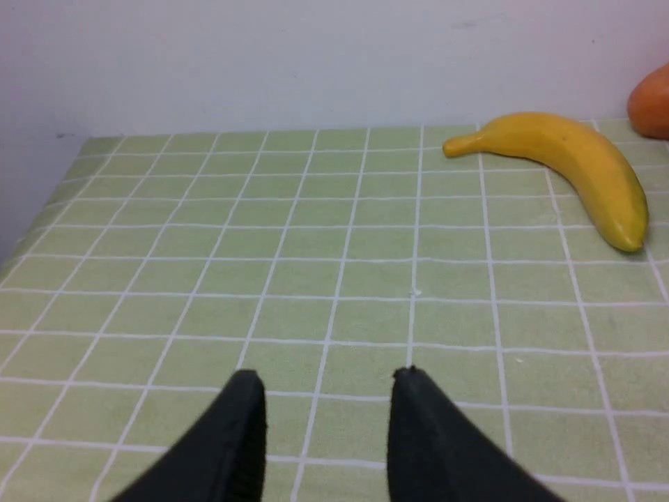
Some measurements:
<question>For this image, is the banana at <568, 168> less than 920 mm away from the camera? Reply YES or NO.</question>
<answer>YES.</answer>
<question>Is the gap between the camera and the spot at pixel <444, 480> smaller than 50 mm? Reply YES or NO.</question>
<answer>NO.</answer>
<question>Tell me how far into the scene the spot at pixel <185, 417> sits, measured from the camera. In millimetres, please.</question>
<answer>About 314 mm.</answer>
